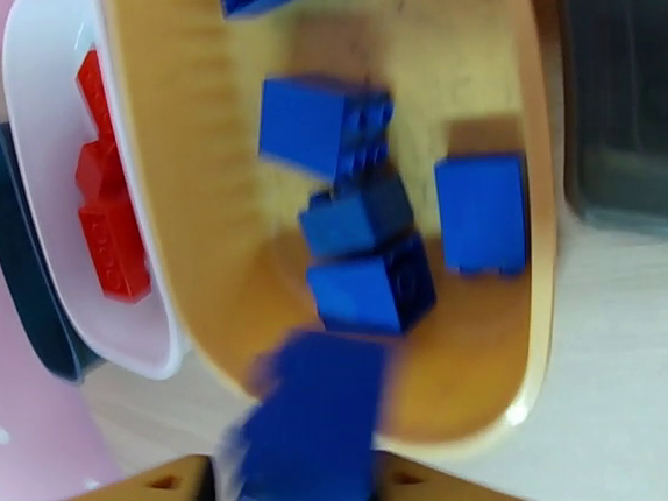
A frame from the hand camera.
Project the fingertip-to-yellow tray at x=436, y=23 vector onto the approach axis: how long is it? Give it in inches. 4.7 in
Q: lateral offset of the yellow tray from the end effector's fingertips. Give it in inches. Right by 2.1 in
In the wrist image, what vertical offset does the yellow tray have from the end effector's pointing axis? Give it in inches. Up by 3.1 in
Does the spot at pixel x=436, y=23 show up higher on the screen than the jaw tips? Yes
